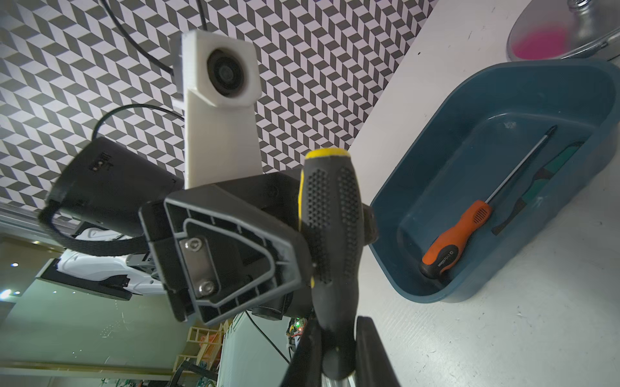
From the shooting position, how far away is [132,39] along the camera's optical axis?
0.379 metres

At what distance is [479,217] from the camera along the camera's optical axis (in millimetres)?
234

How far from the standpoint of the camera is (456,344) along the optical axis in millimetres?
219

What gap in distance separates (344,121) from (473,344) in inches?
20.11

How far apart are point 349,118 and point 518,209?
46.4 centimetres

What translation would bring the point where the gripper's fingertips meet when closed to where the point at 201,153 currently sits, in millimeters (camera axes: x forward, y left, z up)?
(33, 78, 78)

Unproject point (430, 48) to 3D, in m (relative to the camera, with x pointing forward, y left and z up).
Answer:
(0.454, -0.222, 0.302)

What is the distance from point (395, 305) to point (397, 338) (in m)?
0.035

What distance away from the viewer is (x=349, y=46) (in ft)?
1.685

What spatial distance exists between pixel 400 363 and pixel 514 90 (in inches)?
12.33

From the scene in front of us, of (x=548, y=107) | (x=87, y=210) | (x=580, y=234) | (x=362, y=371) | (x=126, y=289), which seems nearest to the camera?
(x=362, y=371)

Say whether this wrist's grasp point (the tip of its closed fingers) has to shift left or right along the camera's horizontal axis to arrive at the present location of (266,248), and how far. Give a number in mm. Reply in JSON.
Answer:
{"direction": "left", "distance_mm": 26}

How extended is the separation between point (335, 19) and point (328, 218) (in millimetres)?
566

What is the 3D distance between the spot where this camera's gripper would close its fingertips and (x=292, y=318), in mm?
396

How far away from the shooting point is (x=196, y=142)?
124 mm

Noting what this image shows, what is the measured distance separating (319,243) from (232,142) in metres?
0.098

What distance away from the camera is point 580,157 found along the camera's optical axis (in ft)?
0.490

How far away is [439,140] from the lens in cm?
30.0

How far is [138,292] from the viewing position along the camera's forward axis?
30.6 centimetres

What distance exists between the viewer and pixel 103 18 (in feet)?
1.244

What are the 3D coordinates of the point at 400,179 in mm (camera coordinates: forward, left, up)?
(304, -107, 30)

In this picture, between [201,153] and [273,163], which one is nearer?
[201,153]

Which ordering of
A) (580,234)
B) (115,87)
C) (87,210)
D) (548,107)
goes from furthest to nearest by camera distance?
1. (115,87)
2. (548,107)
3. (580,234)
4. (87,210)

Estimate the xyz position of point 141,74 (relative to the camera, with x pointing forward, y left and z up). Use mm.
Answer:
(428, 364, 237)

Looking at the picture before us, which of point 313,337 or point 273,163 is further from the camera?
point 273,163

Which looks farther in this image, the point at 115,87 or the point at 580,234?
the point at 115,87

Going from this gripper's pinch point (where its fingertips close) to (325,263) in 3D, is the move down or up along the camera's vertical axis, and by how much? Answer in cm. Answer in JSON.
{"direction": "up", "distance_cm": 3.1}
